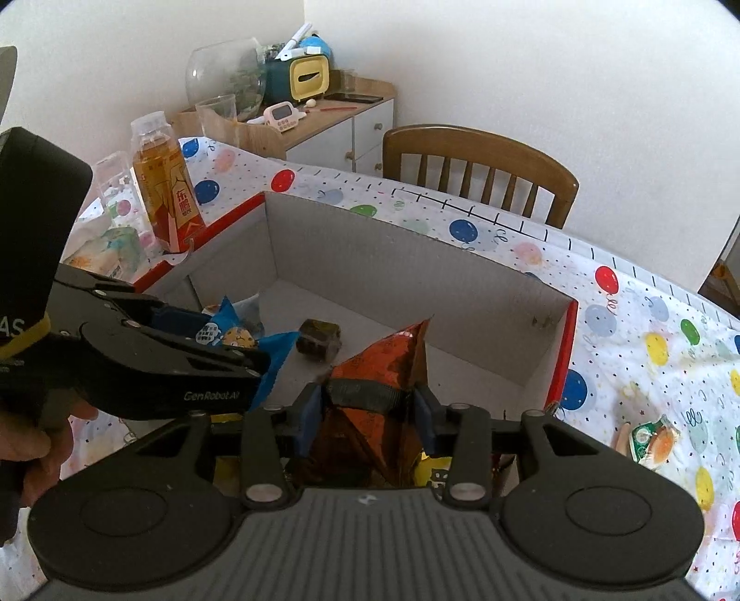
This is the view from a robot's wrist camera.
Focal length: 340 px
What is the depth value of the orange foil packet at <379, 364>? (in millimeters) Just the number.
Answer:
131
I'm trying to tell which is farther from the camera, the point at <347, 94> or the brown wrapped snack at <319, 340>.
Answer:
point at <347, 94>
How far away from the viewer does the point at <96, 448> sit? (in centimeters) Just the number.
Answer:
21.4
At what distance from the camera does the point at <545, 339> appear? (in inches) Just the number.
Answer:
8.9
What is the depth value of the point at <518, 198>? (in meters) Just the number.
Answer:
0.713
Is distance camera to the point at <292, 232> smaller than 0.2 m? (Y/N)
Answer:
N.
